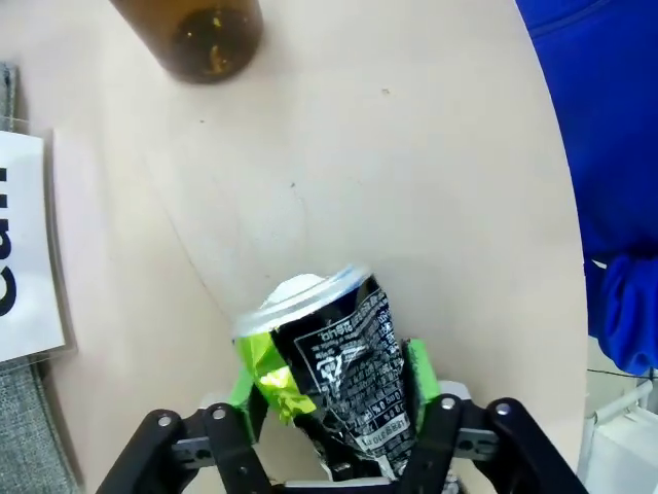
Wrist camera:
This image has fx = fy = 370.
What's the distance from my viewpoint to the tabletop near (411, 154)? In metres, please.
The tabletop near (411, 154) sits about 0.166 metres away.

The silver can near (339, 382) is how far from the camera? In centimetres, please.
That's 10.7 centimetres.

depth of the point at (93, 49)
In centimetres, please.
Around 15.8 centimetres.

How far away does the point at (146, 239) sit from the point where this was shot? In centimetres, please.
Somewhere near 16.1 centimetres.

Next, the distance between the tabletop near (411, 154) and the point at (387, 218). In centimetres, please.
Around 3.3 centimetres.

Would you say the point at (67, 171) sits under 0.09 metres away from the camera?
no

